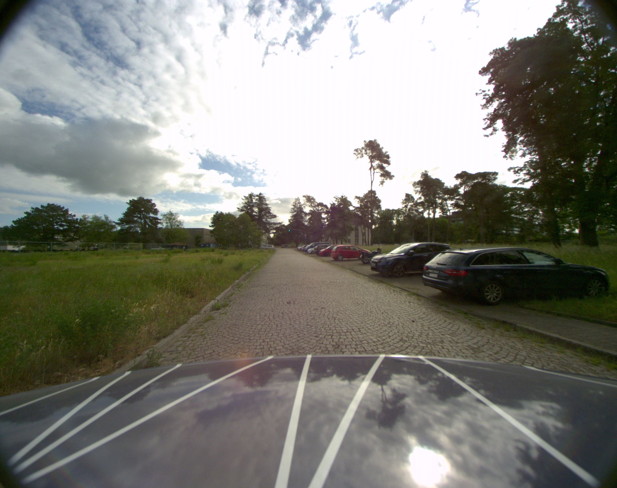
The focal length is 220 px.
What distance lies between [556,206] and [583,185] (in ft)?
22.7

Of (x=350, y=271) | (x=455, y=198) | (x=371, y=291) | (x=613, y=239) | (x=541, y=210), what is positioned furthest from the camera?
(x=455, y=198)

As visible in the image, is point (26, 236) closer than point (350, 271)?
No

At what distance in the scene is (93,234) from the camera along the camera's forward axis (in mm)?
75540

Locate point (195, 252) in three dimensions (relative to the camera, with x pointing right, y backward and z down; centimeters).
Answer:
(-1976, -3741, 107)

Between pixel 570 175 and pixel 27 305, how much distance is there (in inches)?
1237

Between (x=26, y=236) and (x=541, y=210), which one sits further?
(x=26, y=236)

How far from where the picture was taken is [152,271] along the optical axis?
8.66 meters

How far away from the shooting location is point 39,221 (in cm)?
6848

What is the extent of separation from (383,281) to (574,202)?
2505 centimetres

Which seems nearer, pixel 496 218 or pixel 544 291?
pixel 544 291

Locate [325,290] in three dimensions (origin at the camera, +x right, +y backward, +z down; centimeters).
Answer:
(55, -783, 159)

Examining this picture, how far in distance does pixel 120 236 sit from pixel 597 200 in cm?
10026

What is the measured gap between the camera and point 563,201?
62.6ft

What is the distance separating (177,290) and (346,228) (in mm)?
72802

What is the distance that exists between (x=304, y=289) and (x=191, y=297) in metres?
3.69

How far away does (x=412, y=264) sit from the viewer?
10.0 metres

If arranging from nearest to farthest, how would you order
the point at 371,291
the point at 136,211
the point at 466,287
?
1. the point at 466,287
2. the point at 371,291
3. the point at 136,211

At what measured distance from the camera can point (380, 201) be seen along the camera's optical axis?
218ft

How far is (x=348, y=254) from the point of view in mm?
20337

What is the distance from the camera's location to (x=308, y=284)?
891 centimetres

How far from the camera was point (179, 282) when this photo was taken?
7151 millimetres

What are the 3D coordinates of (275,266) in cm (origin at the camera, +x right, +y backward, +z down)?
(-265, -1669, 156)
